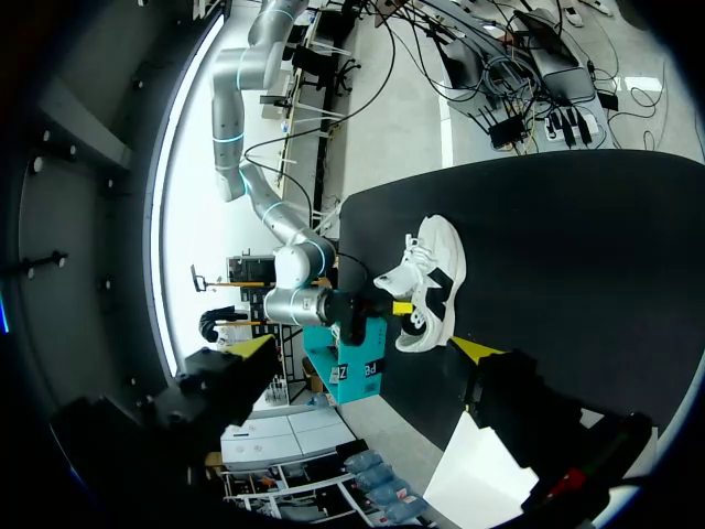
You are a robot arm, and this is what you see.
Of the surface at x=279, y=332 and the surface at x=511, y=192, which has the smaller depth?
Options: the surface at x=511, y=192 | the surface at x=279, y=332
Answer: the surface at x=511, y=192
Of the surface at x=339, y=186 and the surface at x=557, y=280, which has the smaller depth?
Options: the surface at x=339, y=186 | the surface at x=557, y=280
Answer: the surface at x=557, y=280
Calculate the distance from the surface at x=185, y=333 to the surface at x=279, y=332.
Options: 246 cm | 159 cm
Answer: 159 cm
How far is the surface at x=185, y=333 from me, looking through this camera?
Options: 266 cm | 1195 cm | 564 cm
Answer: 266 cm
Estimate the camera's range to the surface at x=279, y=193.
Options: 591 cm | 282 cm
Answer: 282 cm
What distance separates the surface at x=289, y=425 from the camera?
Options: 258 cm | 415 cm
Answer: 258 cm
